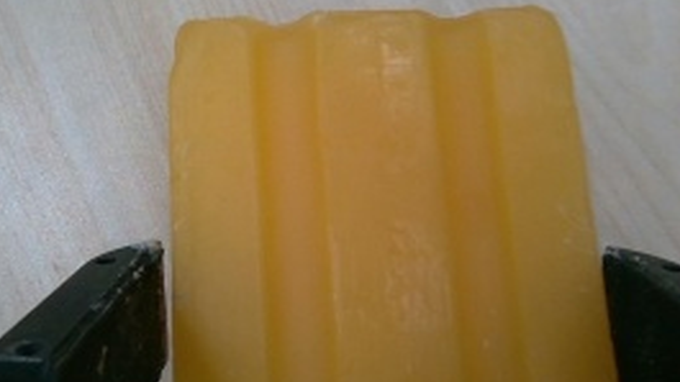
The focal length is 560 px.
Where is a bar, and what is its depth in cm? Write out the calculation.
Pixel: (383, 260)
Edge pixels: (171, 279), (602, 272)
Span in the image = √((602 − 171)² + (279 − 272)²) = 431 px
Physical span ≈ 6.4 cm
Distance = focal length × physical span / span in the image = 560 × 6.4 / 431 = 8.3 cm
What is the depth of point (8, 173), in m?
0.121
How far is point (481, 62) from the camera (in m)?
0.101
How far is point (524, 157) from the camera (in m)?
0.094
